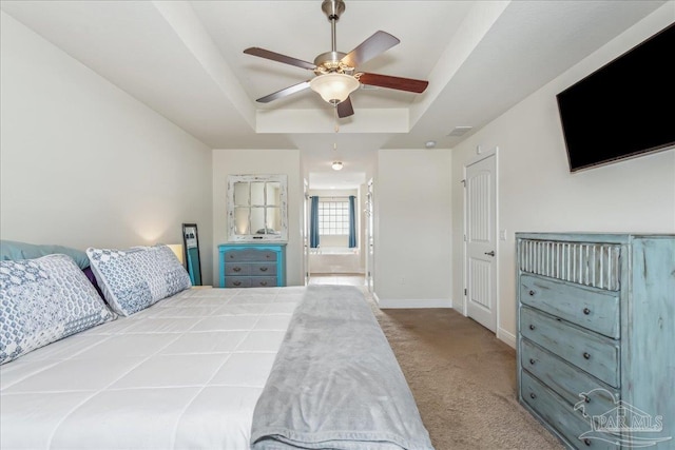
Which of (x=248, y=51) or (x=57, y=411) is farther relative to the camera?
(x=248, y=51)

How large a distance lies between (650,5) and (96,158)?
354 cm

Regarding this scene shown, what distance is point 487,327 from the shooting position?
3545mm

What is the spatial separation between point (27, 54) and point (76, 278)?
1385 millimetres

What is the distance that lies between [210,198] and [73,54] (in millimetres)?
2555

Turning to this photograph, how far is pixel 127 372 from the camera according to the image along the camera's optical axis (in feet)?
3.36

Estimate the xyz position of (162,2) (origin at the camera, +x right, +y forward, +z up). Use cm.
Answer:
(-94, 165, 119)

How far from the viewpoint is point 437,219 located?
15.0 ft

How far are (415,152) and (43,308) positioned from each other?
4315 millimetres

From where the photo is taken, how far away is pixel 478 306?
12.4 feet

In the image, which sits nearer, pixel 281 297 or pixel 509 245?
pixel 281 297

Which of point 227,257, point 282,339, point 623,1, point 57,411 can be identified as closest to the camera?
point 57,411

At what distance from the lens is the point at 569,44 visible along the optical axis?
6.38 feet

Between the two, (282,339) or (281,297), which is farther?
(281,297)

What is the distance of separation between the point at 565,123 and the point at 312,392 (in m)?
2.29

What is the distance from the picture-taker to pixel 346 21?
2182 mm

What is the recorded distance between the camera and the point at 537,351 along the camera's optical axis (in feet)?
6.15

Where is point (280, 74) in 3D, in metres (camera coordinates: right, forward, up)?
(-0.54, 2.89, 1.42)

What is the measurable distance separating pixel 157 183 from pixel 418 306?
3711mm

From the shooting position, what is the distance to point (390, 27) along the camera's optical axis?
7.42ft

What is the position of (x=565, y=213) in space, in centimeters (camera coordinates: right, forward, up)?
(173, 233, 9)

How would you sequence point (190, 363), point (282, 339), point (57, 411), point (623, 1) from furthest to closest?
point (623, 1), point (282, 339), point (190, 363), point (57, 411)

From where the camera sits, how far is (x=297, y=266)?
466 cm
